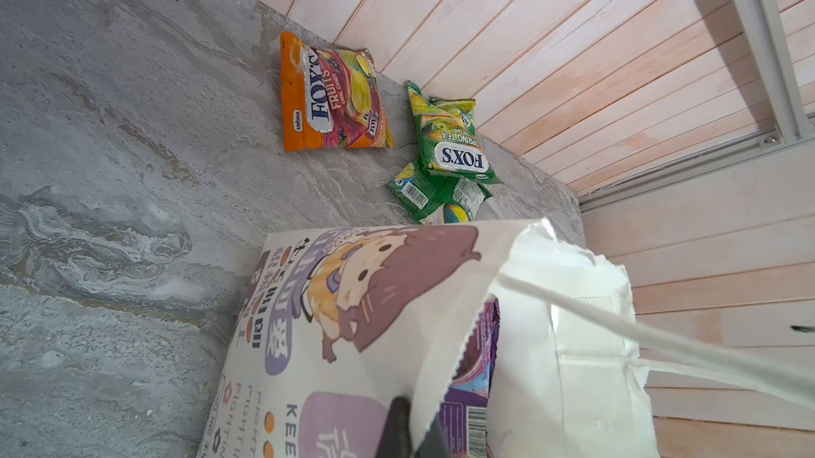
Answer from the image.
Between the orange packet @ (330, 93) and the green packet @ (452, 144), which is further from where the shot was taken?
The green packet.
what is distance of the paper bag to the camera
15.8 cm.
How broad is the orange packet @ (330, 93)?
12.2 cm.
